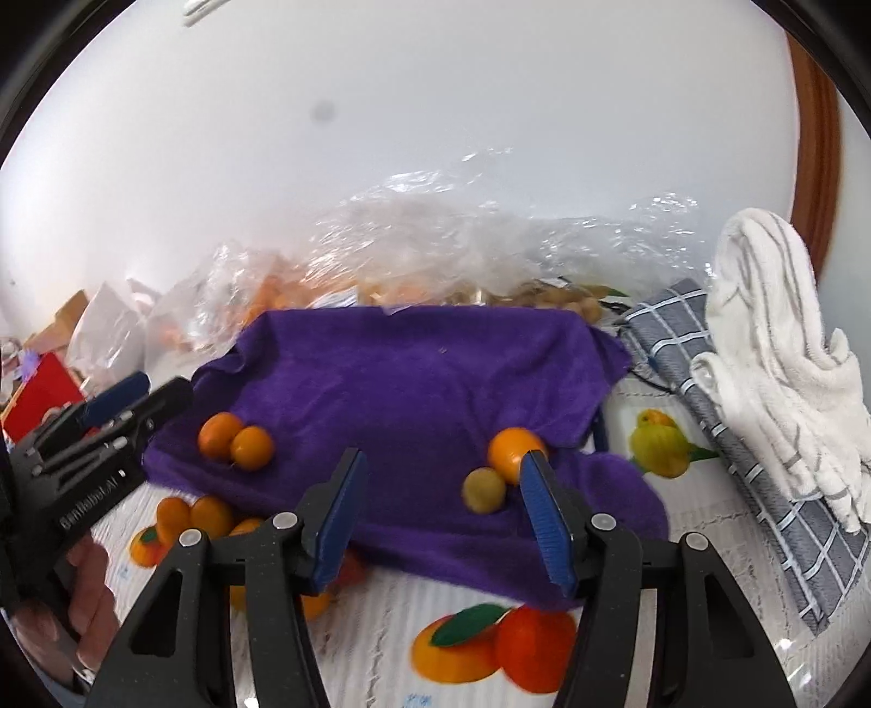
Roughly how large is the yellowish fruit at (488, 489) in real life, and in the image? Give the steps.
Real size ≈ 2.5 cm
Endpoints: (462, 499), (505, 483)
Size in pixels = sqrt((505 - 462)^2 + (499 - 483)^2) = 46 px
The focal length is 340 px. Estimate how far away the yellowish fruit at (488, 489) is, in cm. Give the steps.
Depth = focal length * real size / size in pixels = 340 * 2.5 / 46 = 18.5 cm
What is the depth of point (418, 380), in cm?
27.0
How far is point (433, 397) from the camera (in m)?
0.253
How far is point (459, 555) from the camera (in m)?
0.136
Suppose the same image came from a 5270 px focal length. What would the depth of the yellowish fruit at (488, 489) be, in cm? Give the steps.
Depth = focal length * real size / size in pixels = 5270 * 2.5 / 46 = 286.4 cm
